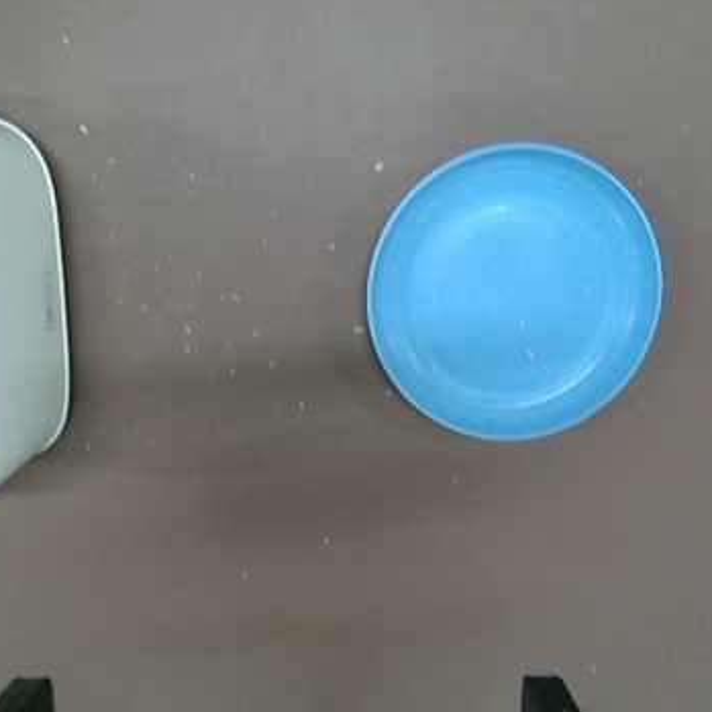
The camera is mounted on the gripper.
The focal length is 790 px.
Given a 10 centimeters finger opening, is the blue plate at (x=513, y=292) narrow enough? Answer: No.
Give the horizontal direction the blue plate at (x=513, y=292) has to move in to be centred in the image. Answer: Left.
